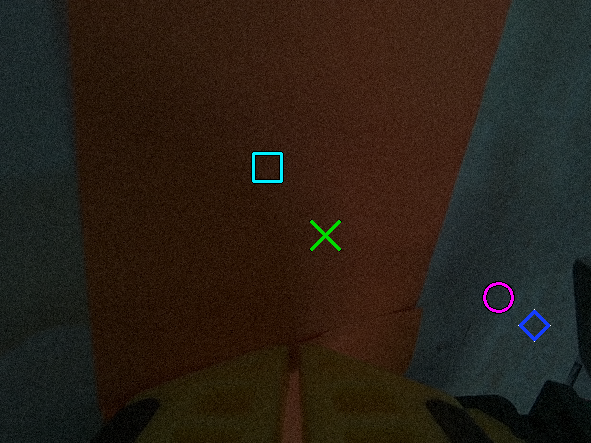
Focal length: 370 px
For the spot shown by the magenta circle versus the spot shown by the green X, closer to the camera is the spot shown by the green X.
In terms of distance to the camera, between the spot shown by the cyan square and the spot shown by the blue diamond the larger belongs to the spot shown by the blue diamond.
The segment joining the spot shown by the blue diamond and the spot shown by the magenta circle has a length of one hundred seven millimetres.
